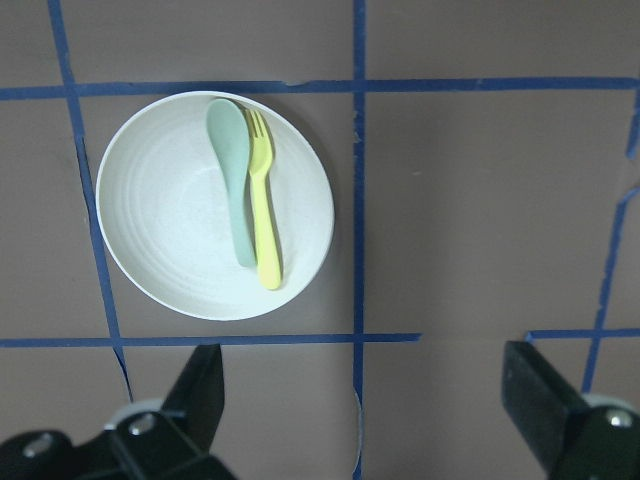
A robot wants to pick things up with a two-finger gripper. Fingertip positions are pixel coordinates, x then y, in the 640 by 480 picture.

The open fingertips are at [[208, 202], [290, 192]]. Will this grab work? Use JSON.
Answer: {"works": true}

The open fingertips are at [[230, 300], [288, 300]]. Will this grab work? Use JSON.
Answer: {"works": false, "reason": "finger_hits_object"}

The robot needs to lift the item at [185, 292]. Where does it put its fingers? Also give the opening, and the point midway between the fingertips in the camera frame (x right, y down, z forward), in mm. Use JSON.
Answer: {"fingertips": [[222, 223], [279, 191]], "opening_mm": 59, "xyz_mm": [-69, -27, 414]}

